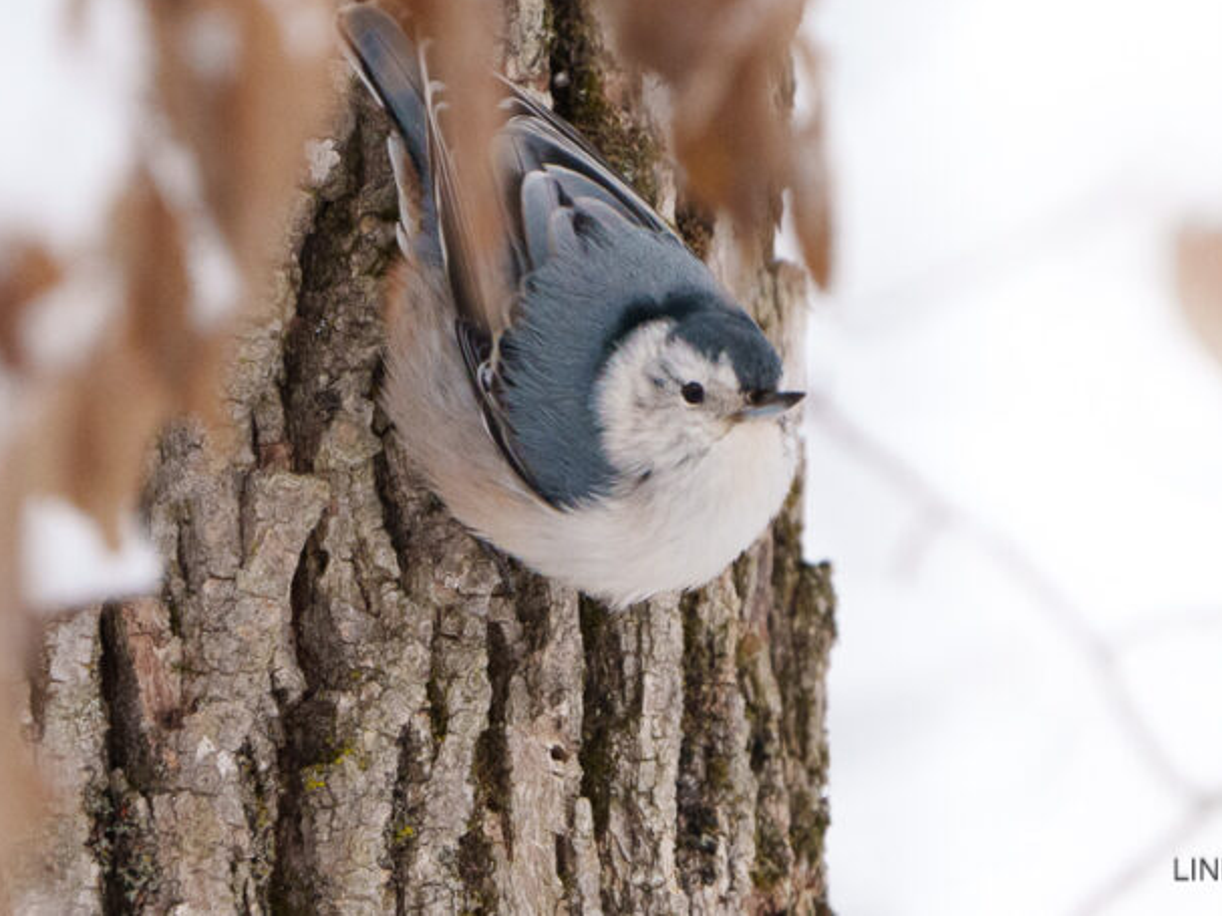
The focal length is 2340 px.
- Measure the width of the white-breasted nuthatch from the image. In meters, please. Answer in a sentence.
- The width across the white-breasted nuthatch works out to 0.065 metres.
- What depth does the camera see the white-breasted nuthatch at in meters? Answer in a sentence.
- The white-breasted nuthatch lies at roughly 0.436 metres from the camera.
